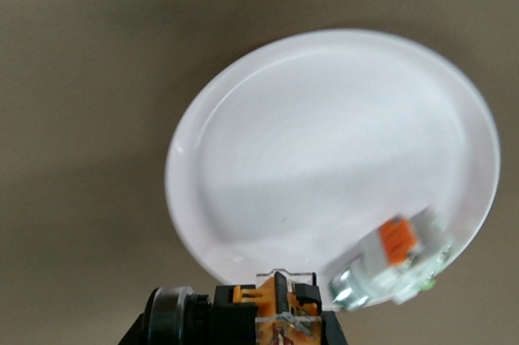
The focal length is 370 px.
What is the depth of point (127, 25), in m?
0.18
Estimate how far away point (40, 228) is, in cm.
25.9
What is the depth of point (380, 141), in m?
0.21
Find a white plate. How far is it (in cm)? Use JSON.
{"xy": [331, 133], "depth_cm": 20.5}
